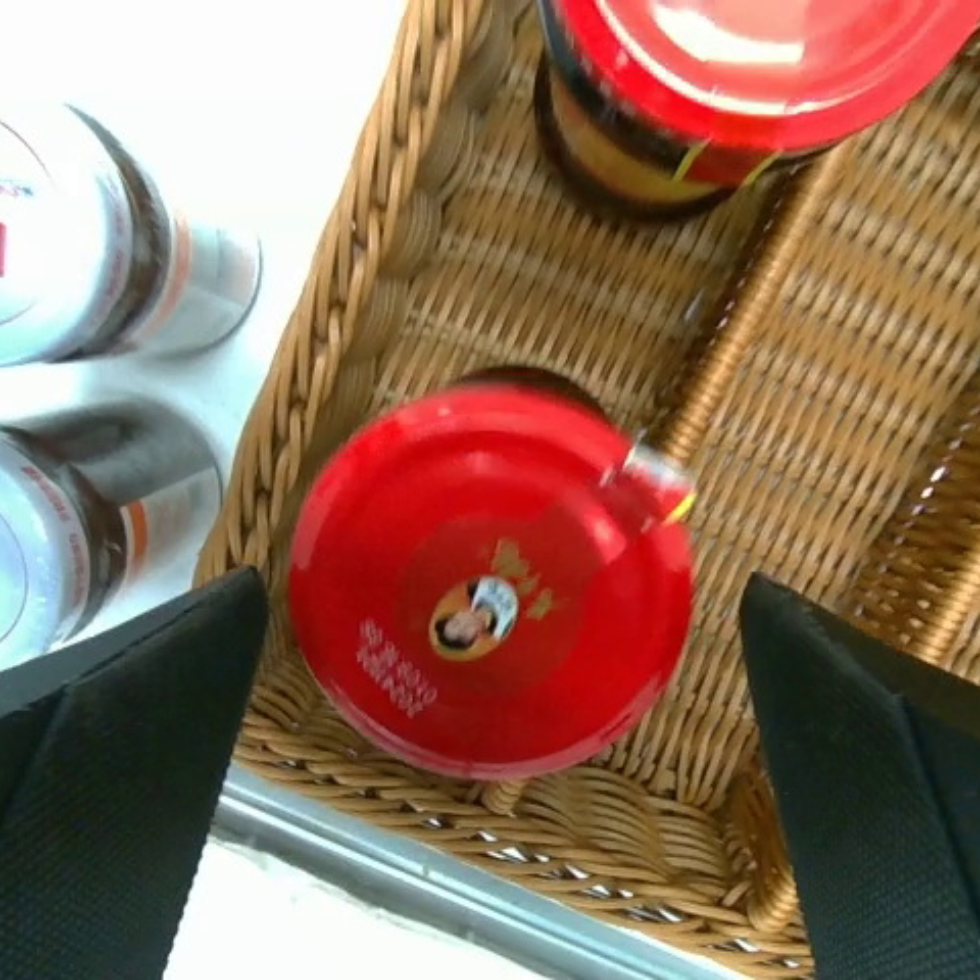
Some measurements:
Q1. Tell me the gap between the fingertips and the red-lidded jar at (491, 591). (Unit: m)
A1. about 0.02 m

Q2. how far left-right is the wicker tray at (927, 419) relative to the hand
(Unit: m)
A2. 0.13 m right

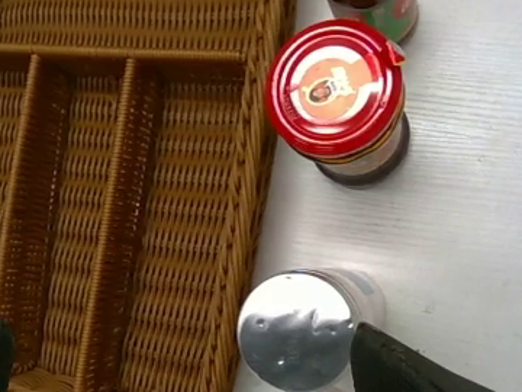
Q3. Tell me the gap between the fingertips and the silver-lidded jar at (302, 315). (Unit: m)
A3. about 0.13 m

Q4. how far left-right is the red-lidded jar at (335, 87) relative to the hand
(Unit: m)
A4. 0.07 m right

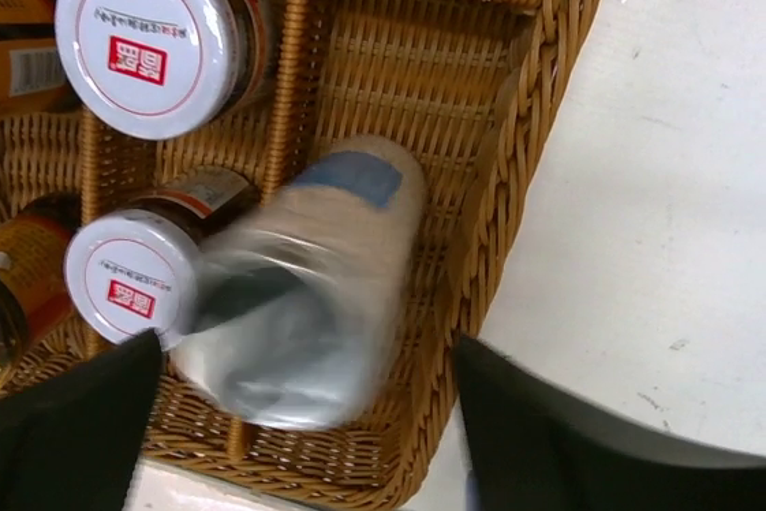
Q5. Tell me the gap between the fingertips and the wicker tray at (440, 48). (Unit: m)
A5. about 0.17 m

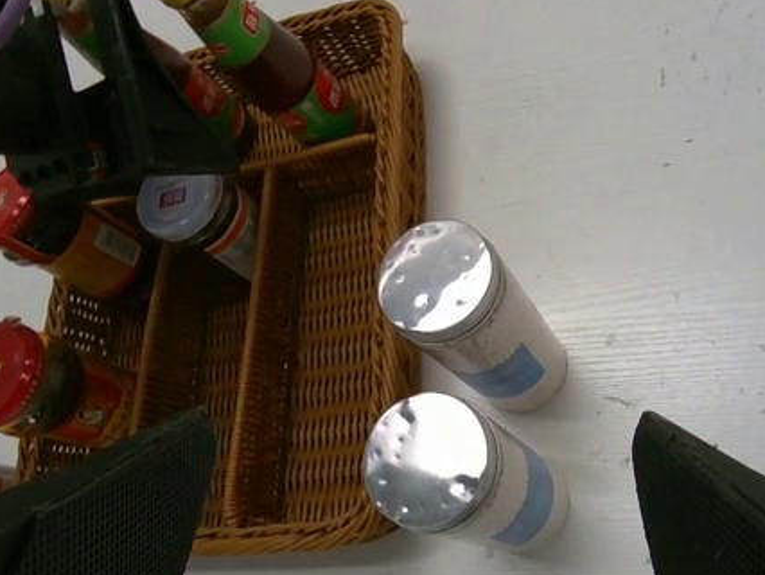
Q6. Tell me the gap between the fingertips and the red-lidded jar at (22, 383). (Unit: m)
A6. about 0.35 m

